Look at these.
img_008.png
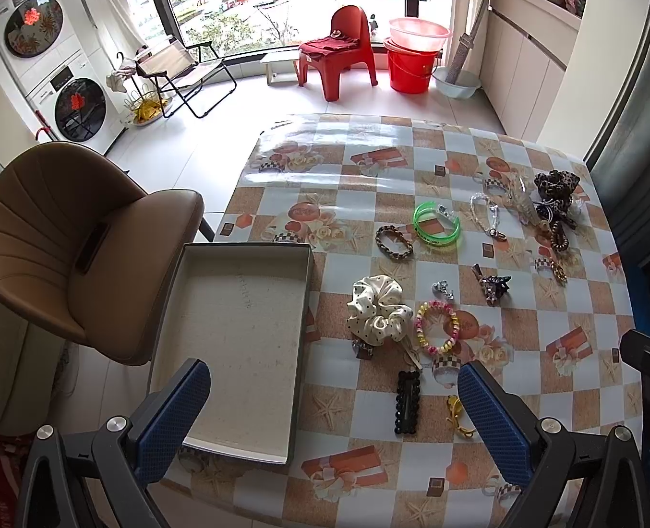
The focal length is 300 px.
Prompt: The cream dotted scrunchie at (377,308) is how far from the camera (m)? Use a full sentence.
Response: The z-distance from the camera to the cream dotted scrunchie at (377,308) is 0.380m.

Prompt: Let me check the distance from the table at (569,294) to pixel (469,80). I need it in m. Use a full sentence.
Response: The segment joining the table at (569,294) and pixel (469,80) has a length of 1.759m.

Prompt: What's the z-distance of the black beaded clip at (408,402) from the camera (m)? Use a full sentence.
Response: From where the picture was taken, the black beaded clip at (408,402) is about 0.325m away.

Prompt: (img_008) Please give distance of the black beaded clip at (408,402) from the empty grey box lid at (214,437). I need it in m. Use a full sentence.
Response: The vector from the black beaded clip at (408,402) to the empty grey box lid at (214,437) has a length of 0.258m.

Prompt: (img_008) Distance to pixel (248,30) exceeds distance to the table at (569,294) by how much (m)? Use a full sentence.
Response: Taking the table at (569,294) as the reference, pixel (248,30) is farther away by 1.336m.

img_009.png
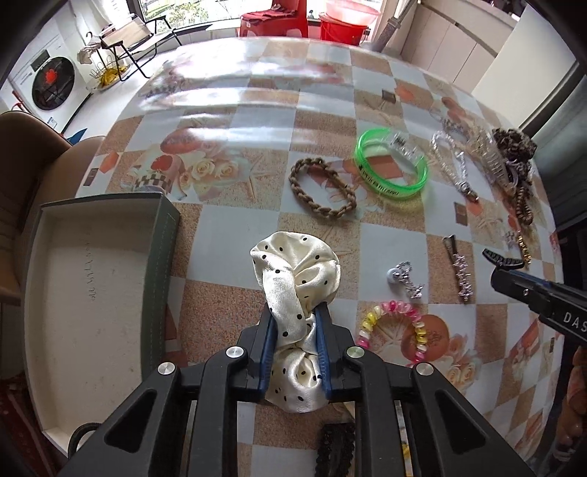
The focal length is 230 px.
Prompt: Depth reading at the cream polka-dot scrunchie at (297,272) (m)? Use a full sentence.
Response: The distance from the camera to the cream polka-dot scrunchie at (297,272) is 0.124m.

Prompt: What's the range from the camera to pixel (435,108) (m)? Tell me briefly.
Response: The distance between the lens and pixel (435,108) is 0.237m.

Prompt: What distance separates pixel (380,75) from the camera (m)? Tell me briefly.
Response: Pixel (380,75) has a depth from the camera of 0.243m.

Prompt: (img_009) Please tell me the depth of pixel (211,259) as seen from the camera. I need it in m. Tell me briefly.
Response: Pixel (211,259) sits 0.167m from the camera.

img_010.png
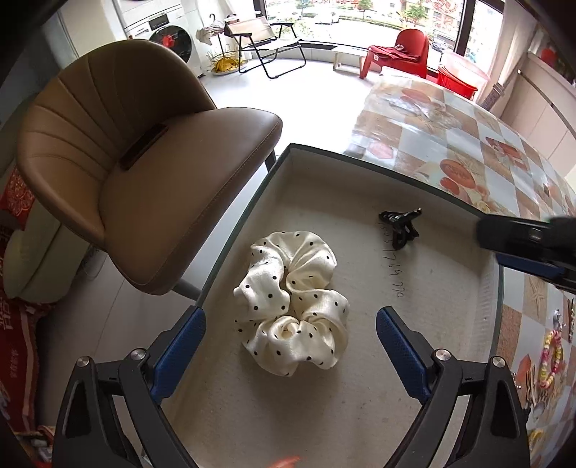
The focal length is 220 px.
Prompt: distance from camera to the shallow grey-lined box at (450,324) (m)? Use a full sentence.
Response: The range from the camera to the shallow grey-lined box at (450,324) is 0.137m.

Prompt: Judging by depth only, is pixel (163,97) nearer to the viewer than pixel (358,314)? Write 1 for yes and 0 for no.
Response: 0

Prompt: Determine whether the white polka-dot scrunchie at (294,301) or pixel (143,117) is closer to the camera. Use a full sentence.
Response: The nearer to the camera, of the white polka-dot scrunchie at (294,301) and pixel (143,117), is the white polka-dot scrunchie at (294,301).

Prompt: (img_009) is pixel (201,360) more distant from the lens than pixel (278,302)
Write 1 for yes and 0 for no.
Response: 1

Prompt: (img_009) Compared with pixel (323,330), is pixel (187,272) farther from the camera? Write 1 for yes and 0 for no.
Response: 1

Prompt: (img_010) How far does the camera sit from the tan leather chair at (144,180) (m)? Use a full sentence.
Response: From where the picture was taken, the tan leather chair at (144,180) is about 0.406m away.

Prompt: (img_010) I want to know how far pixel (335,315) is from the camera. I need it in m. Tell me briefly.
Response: Pixel (335,315) sits 0.124m from the camera.

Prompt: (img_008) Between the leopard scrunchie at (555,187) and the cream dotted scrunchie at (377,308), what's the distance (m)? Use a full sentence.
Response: The Euclidean distance from the leopard scrunchie at (555,187) to the cream dotted scrunchie at (377,308) measures 0.420m.

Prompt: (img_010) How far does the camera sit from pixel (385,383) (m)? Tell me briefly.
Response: The scene depth at pixel (385,383) is 0.126m.

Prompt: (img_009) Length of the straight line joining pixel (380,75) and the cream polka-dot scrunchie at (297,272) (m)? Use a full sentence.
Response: The direct distance between pixel (380,75) and the cream polka-dot scrunchie at (297,272) works out to 0.323m.

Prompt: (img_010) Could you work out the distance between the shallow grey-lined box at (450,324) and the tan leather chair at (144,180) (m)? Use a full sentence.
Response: As the crow flies, the shallow grey-lined box at (450,324) to the tan leather chair at (144,180) is 0.571m.

